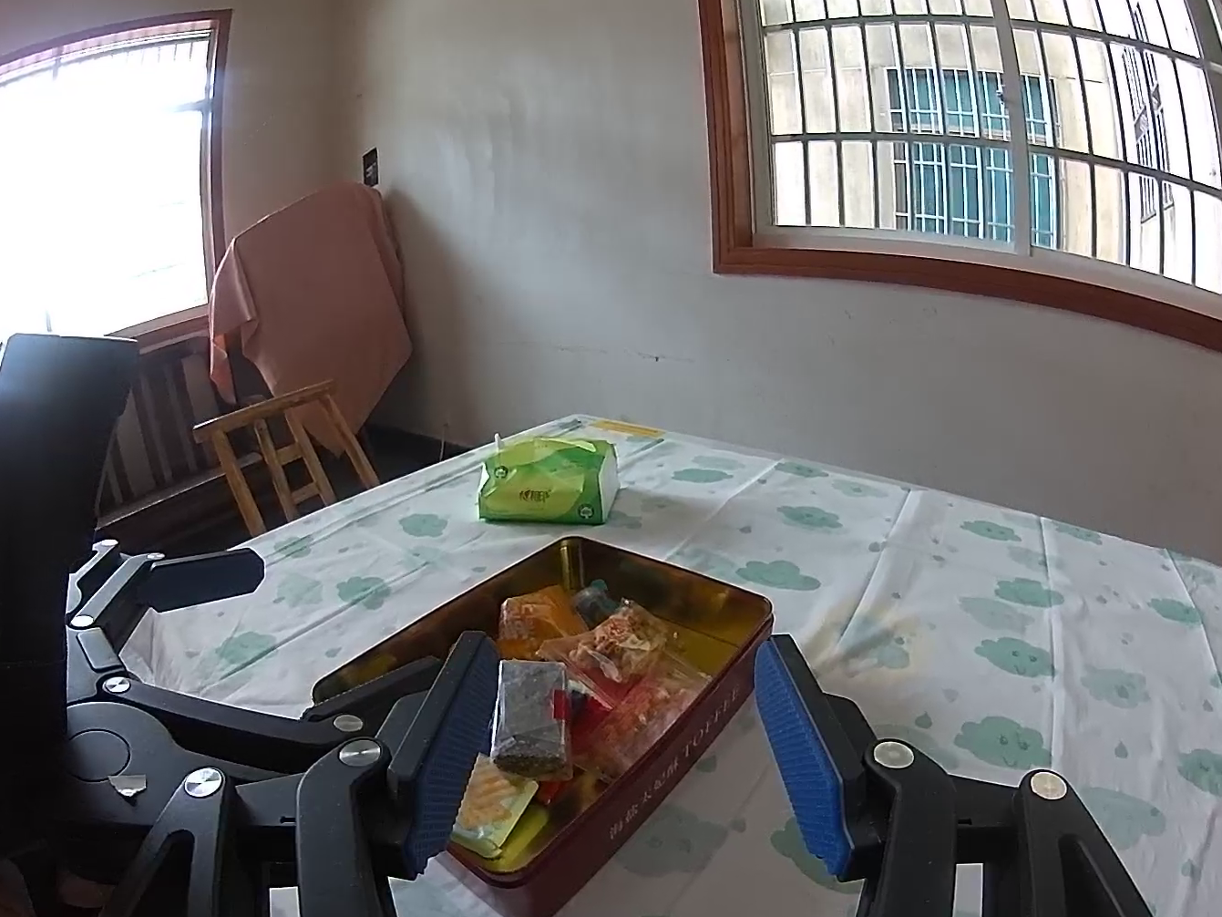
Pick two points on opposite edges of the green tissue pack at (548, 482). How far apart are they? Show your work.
Physical size ≈ 9.0 cm
Edges: (547, 521), (550, 437)
Apparent size = √((550 − 547)² + (521 − 437)²) = 84 px
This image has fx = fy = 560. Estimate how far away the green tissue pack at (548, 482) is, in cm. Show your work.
Depth = focal length × physical size ÷ apparent size = 560 × 9.0 ÷ 84 = 60.0 cm
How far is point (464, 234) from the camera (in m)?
1.920
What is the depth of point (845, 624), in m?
0.391
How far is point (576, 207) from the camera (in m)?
1.568
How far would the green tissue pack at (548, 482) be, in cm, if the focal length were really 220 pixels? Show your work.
Depth = focal length × physical size ÷ apparent size = 220 × 9.0 ÷ 84 = 23.6 cm
